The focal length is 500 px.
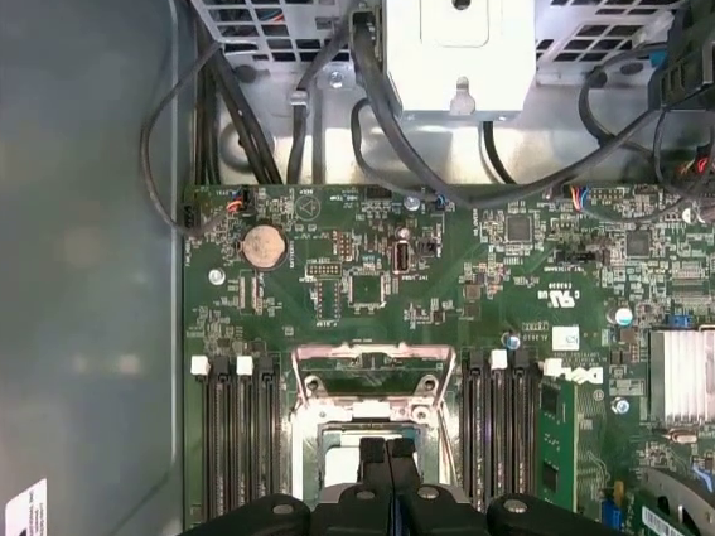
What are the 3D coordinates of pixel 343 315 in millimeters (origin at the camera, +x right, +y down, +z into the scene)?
(-7, 23, 241)

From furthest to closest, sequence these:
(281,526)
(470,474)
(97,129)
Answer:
(470,474) > (97,129) > (281,526)

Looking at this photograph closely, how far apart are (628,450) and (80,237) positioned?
0.25m

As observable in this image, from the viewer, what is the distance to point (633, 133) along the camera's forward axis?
222mm

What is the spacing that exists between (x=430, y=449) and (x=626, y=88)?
0.21m

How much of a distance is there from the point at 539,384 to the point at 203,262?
0.551 feet

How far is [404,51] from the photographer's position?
0.526ft

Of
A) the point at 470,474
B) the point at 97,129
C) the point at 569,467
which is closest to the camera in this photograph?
the point at 97,129

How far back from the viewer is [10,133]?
0.392 ft

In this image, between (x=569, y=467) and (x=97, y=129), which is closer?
(x=97, y=129)

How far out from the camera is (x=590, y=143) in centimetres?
25.5

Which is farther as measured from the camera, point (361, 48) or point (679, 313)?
point (679, 313)

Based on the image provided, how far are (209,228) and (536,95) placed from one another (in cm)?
17.9

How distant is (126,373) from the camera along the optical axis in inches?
7.40

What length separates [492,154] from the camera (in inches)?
9.63

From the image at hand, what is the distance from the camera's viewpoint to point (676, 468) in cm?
23.9

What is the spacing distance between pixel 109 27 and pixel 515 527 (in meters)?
0.20

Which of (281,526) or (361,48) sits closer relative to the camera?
(281,526)

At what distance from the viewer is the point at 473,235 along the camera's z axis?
0.792 ft

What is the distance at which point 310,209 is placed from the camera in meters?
0.24

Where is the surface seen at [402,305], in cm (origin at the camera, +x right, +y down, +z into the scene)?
(2.2, 1.8, 24.1)

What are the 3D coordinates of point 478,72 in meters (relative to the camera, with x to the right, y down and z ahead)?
(0.039, -0.063, 0.160)

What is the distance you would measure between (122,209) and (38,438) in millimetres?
84
